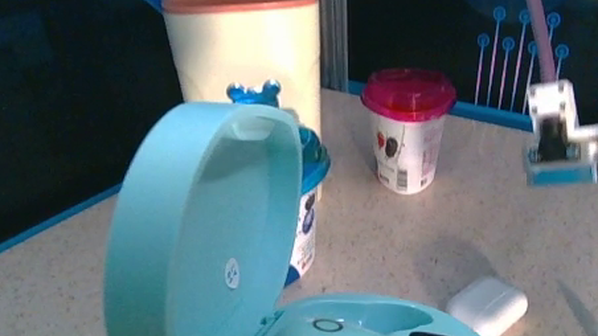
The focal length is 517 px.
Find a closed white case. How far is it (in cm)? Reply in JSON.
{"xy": [487, 307], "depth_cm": 37.4}
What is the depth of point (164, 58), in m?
0.615
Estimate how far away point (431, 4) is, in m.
0.750
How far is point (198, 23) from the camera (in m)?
0.409
